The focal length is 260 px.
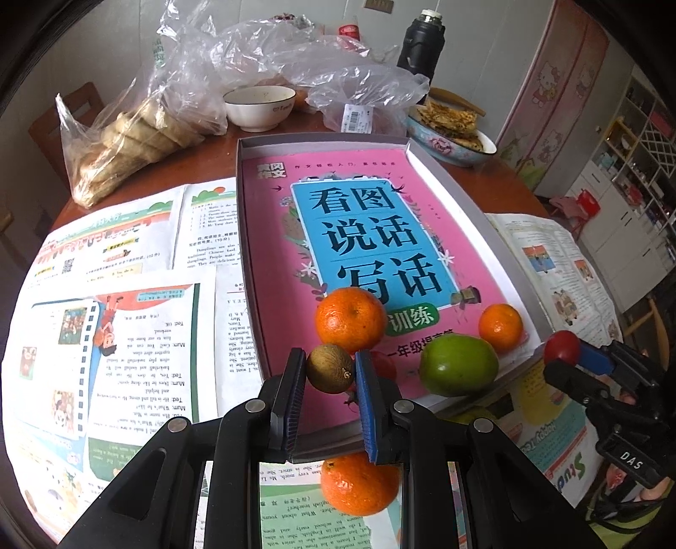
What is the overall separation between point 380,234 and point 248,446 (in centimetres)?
20.1

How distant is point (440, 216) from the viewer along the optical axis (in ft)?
0.842

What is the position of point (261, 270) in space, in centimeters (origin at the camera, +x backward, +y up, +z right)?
(-19.0, 1.4, -5.3)

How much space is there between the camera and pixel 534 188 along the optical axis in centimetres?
171.4

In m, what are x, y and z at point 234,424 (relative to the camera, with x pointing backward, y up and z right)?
(-0.069, -0.042, -0.030)

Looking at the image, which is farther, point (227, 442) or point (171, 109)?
point (171, 109)

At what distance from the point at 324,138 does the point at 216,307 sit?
0.230 meters

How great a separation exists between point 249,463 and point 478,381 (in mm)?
128

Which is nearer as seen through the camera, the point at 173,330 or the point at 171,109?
the point at 173,330

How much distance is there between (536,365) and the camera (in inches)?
7.34

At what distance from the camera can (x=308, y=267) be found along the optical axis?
0.197 metres

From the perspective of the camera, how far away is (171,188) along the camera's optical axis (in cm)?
24.7

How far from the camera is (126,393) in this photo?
0.131 meters

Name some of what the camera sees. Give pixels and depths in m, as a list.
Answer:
- green fruit [459, 364]: 0.128 m
- pink book [363, 237]: 0.221 m
- white bowl [259, 107]: 0.279 m
- tray [461, 192]: 0.247 m
- small brown round fruit [330, 368]: 0.114 m

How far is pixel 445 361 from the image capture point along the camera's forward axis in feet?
0.431

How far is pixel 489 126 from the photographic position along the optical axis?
3.748 ft

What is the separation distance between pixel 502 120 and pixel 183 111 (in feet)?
5.651

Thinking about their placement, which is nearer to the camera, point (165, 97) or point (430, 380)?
point (430, 380)
